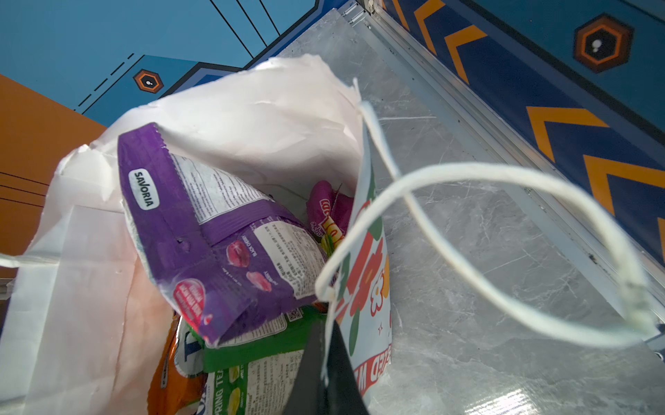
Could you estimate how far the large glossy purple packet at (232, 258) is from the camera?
11.6 cm.
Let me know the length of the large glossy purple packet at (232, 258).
12.4 cm.
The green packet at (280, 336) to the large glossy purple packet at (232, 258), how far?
10.0 cm.
